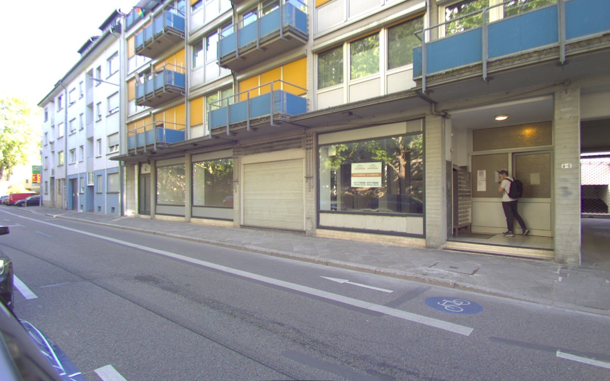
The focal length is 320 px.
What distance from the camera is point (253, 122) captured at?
10.4m

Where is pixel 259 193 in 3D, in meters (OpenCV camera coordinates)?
(-1.61, 0.16, 12.41)

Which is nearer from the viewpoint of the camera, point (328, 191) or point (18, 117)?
point (328, 191)

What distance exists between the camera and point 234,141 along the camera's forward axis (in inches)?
515

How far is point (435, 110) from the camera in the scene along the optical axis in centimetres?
779

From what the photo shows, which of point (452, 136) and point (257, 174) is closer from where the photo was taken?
point (452, 136)

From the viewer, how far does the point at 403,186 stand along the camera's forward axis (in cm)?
1641

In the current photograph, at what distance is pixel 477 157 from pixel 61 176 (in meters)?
38.2

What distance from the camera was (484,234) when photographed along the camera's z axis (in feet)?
29.0

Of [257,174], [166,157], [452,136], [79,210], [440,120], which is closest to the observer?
[440,120]

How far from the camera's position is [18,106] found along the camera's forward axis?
3055 inches

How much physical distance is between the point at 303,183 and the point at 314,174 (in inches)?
24.5

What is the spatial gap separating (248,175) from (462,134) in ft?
25.6

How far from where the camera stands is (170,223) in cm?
1636

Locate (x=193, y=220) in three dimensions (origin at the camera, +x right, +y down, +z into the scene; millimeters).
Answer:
(-5257, 1464, 15568)

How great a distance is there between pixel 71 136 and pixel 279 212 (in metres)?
28.7

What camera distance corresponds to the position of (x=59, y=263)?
284 inches

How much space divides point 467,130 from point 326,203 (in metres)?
4.80

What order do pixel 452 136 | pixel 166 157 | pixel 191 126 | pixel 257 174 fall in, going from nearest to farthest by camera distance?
pixel 452 136 < pixel 257 174 < pixel 191 126 < pixel 166 157

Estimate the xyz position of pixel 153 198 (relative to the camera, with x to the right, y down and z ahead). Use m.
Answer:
(-8.50, 0.51, 18.39)

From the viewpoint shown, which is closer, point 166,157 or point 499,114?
point 499,114

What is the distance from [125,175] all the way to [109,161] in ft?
11.1

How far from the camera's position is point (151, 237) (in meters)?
12.5
